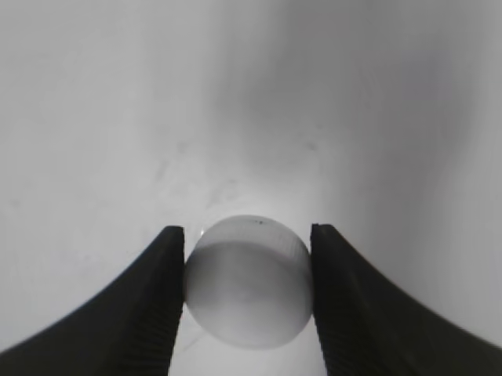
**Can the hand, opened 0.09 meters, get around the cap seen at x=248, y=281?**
Yes.

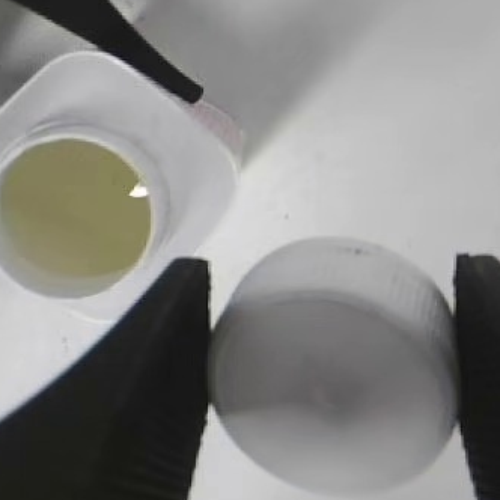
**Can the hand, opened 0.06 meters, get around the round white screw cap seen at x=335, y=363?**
Yes.

